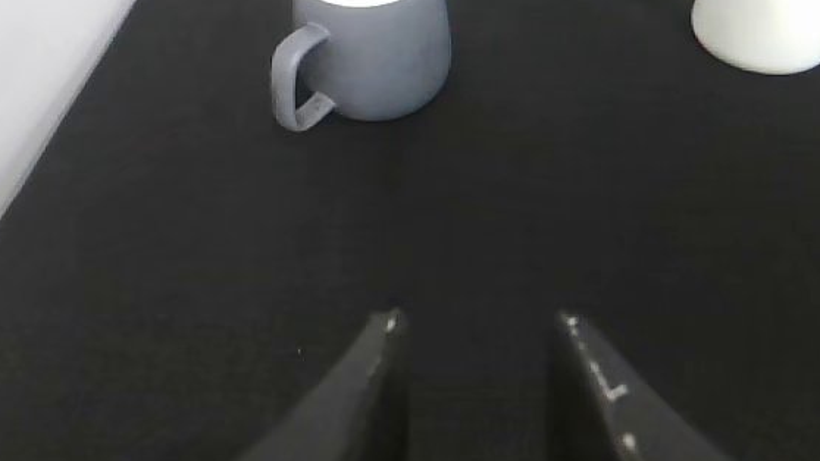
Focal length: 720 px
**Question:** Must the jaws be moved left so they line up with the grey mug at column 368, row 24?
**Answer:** Yep.

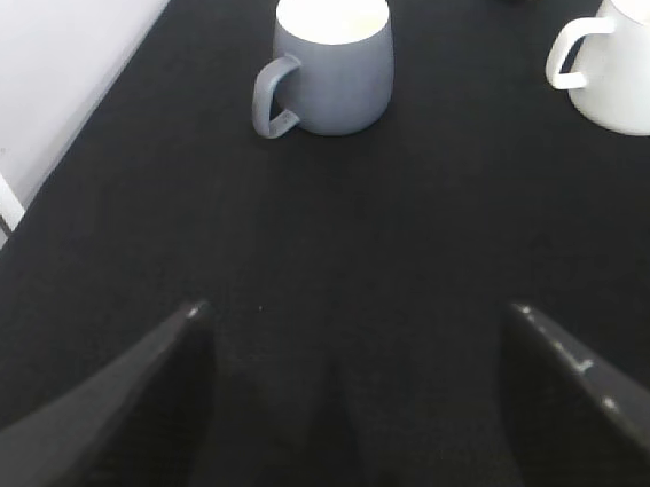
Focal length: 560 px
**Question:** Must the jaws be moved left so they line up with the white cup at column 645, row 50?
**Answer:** Nope.

